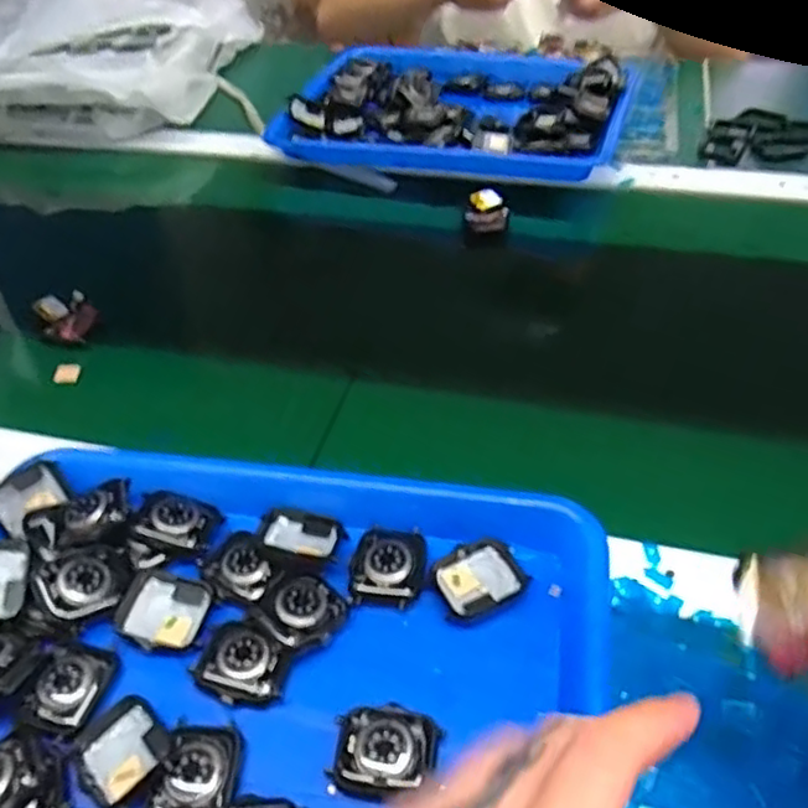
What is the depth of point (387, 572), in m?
0.40
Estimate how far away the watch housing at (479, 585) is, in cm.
39.2
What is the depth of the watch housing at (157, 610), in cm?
38.3
